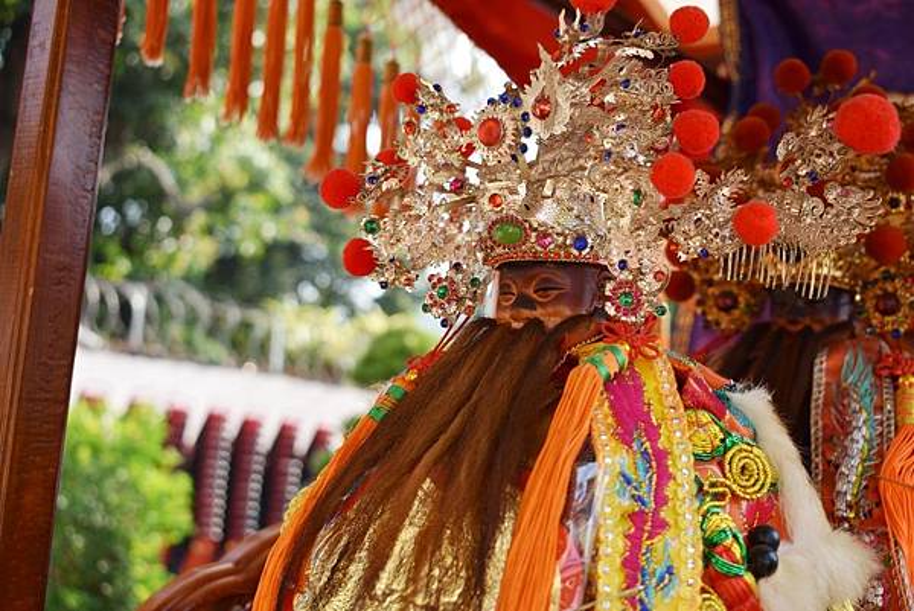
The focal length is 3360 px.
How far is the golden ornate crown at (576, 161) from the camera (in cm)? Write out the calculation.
Opposite edges: (324, 201), (882, 194)
Physical span ≈ 29.2 cm
Span in pixels = sqrt((882 - 324)^2 + (201 - 194)^2) = 558 px
Distance = focal length * physical span / span in pixels = 3360 * 29.2 / 558 = 175.8 cm
